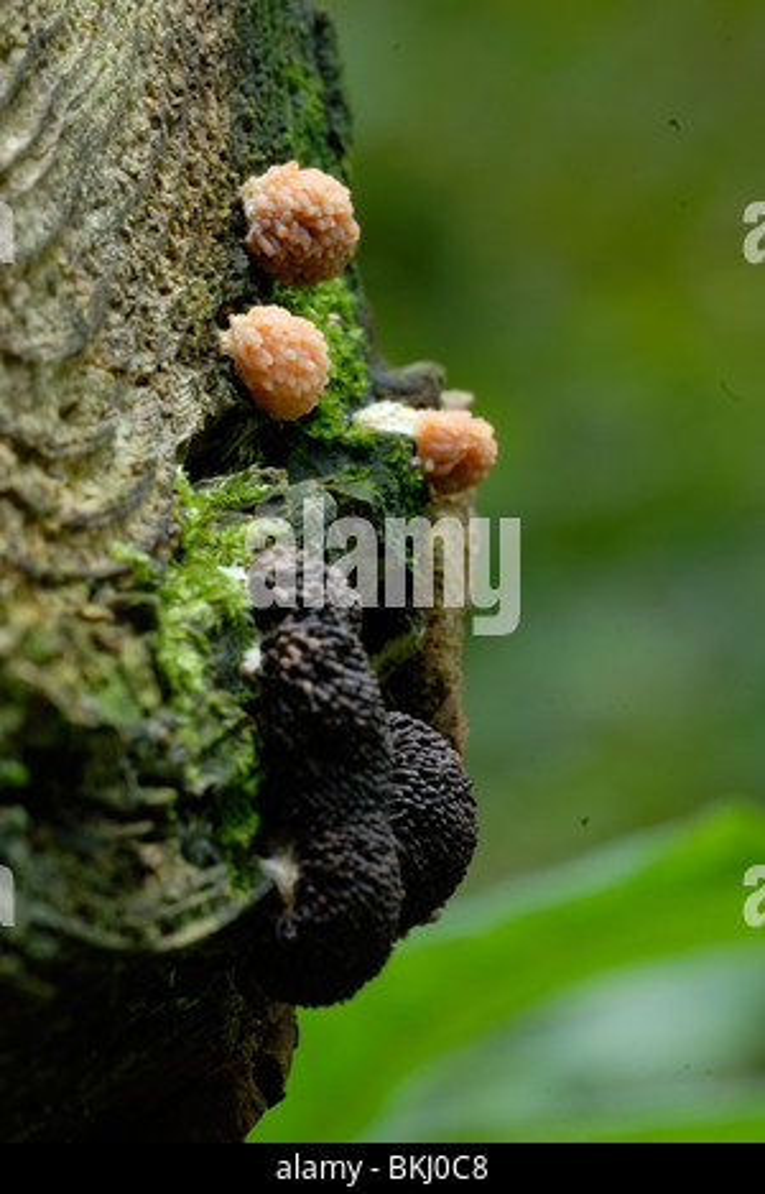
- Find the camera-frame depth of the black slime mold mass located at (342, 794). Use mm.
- Estimated at 89mm.
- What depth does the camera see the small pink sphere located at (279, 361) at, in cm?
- It's 10.3cm away.
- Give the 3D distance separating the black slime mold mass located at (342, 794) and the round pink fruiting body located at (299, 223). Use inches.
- Straight line: 1.3in.
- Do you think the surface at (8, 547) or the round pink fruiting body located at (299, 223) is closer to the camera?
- It looks like the surface at (8, 547) is nearer.
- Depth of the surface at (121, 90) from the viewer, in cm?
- 9.9cm or so.
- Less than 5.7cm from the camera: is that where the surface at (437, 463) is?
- no
